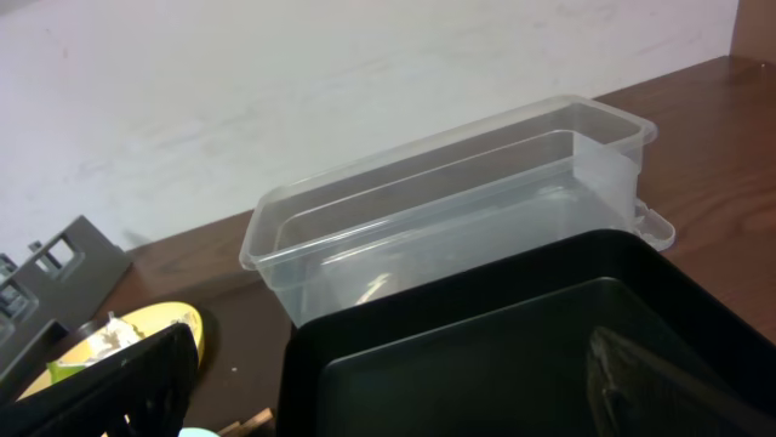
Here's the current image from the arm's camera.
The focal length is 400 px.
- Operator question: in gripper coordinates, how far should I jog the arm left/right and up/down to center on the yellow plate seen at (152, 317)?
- 0.254 metres to the left, 0.204 metres down
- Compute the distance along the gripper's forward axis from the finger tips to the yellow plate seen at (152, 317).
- 0.267 metres
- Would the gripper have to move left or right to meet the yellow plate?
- left
